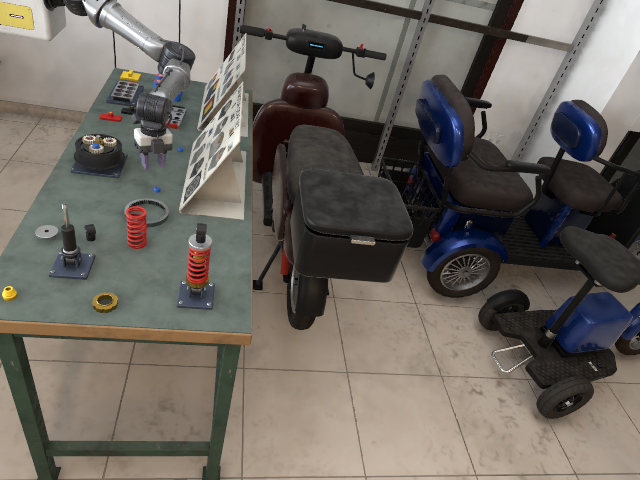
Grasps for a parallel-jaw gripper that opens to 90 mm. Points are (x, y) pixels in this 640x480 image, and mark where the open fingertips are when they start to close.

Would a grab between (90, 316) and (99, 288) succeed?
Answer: No

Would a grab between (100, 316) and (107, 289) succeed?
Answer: Yes

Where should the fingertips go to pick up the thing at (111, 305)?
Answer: [[86, 305], [123, 300]]

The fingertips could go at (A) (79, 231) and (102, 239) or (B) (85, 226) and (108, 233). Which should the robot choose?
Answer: A

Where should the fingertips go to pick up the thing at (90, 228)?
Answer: [[76, 233], [103, 238]]

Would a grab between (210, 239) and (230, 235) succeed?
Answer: No

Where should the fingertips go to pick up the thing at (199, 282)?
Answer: [[186, 233], [214, 240]]

